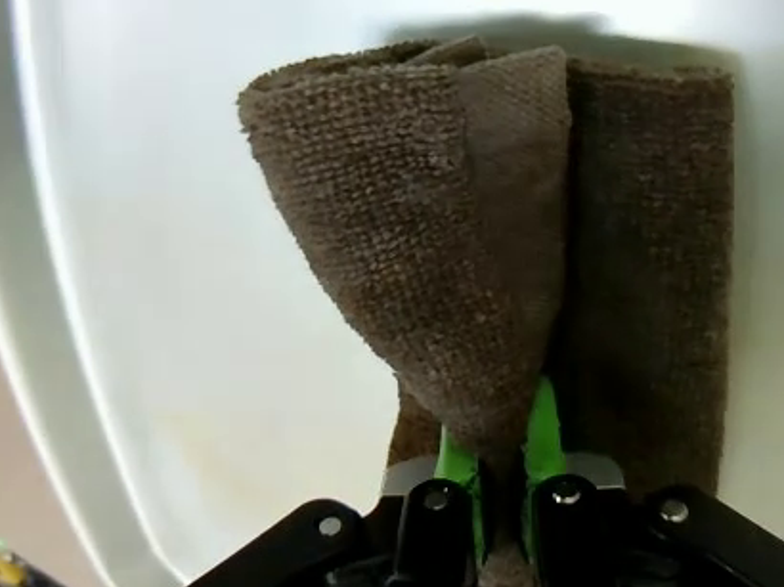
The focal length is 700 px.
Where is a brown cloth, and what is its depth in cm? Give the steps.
Location: (501, 215)
Edges: (475, 450), (489, 53)
Apparent size = √((489 − 475)² + (450 − 53)²) = 397 px
Real size ≈ 6.4 cm
Depth = focal length × real size ÷ apparent size = 700 × 6.4 ÷ 397 = 11.3 cm
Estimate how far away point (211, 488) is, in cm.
23.1
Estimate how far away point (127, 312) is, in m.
0.20
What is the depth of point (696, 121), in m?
0.11
